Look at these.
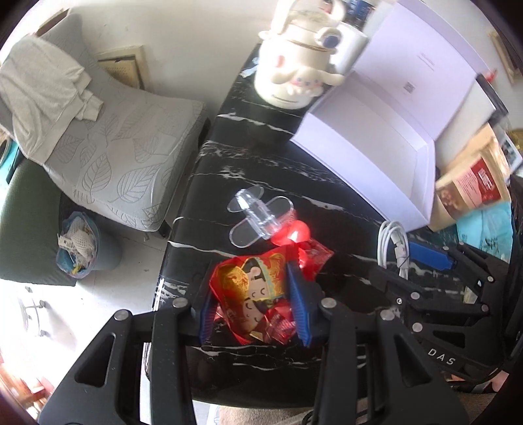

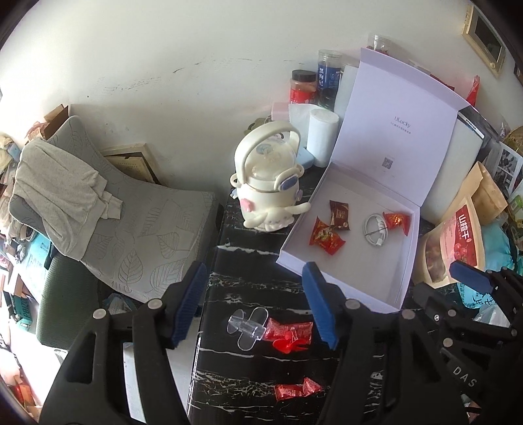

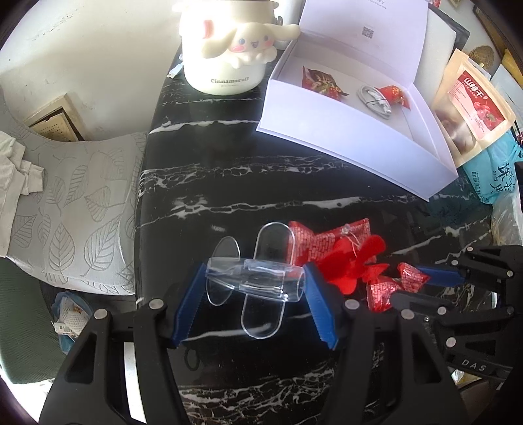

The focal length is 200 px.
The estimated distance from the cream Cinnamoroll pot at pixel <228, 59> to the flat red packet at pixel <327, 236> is 16 centimetres.
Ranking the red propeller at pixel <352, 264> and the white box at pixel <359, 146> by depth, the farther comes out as the white box.
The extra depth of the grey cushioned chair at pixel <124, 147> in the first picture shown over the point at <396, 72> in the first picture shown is 27 centimetres.
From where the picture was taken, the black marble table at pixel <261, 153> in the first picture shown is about 25 centimetres away.
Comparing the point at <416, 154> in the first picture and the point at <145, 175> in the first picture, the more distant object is the point at <145, 175> in the first picture.
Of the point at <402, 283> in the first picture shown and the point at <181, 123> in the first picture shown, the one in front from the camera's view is the point at <402, 283> in the first picture shown.
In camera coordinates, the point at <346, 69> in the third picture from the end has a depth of 31 centimetres.
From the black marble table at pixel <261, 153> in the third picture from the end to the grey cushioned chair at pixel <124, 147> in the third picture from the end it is 50 centimetres.
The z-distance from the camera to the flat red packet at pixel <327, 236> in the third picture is 13 centimetres.
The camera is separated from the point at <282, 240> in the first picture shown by 20 centimetres.
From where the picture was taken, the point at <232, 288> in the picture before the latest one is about 31 centimetres away.
